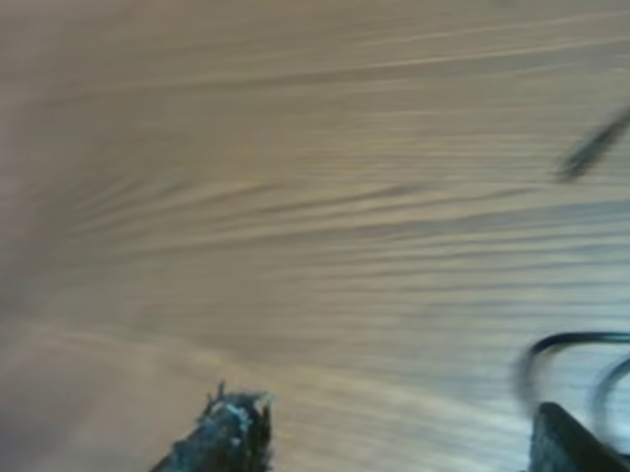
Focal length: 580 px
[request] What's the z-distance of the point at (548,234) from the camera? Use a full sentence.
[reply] The distance between the lens and the point at (548,234) is 30 cm.
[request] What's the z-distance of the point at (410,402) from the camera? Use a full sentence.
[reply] The distance between the lens and the point at (410,402) is 31 cm.
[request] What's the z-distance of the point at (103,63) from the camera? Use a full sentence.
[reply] The distance between the lens and the point at (103,63) is 58 cm.
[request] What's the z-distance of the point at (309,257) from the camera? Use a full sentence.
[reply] The distance between the lens and the point at (309,257) is 38 cm.
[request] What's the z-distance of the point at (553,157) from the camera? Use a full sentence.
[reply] The distance between the lens and the point at (553,157) is 32 cm.
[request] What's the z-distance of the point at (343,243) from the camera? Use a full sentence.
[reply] The distance between the lens and the point at (343,243) is 37 cm.
